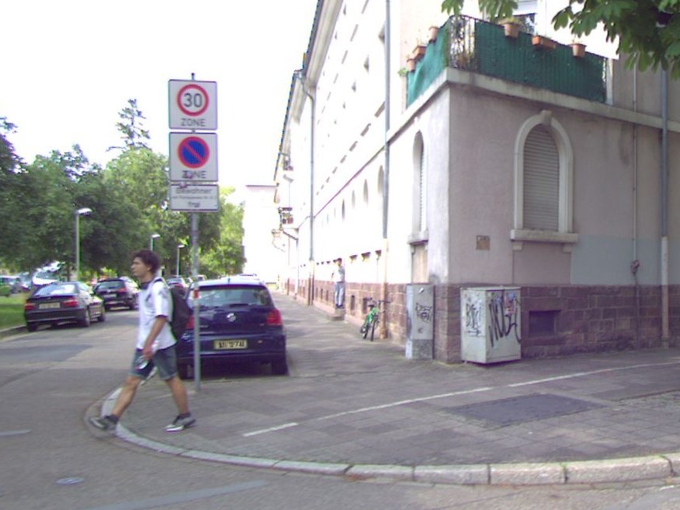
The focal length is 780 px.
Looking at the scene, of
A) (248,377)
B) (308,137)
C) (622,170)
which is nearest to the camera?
(248,377)

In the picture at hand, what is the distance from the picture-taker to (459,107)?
11.2 meters

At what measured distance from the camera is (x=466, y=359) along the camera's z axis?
1105 cm

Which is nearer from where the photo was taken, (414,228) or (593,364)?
(593,364)

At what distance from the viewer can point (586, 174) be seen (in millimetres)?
12757

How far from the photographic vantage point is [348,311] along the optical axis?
2296 cm

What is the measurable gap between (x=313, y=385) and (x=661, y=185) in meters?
8.11

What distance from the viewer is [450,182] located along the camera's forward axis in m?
11.2

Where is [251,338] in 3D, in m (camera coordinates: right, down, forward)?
(-1.25, 1.17, 11.61)

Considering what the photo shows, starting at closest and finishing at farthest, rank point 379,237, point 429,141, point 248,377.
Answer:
point 248,377
point 429,141
point 379,237

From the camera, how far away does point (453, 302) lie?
11.0m

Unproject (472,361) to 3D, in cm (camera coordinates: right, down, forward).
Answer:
(188, 146, 1088)

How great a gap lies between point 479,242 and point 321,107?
22.2 metres

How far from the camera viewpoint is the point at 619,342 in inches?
516

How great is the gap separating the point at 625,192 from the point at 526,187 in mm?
2561

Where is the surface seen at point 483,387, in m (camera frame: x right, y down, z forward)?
(1.73, 1.52, 9.15)

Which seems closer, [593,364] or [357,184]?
[593,364]

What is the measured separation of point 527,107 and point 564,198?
1.63 m

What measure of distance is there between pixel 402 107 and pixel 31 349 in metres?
9.04

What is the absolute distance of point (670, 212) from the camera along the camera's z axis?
14.1 metres

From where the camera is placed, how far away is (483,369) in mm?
10387

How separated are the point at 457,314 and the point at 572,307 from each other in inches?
97.4

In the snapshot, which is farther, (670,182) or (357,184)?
(357,184)
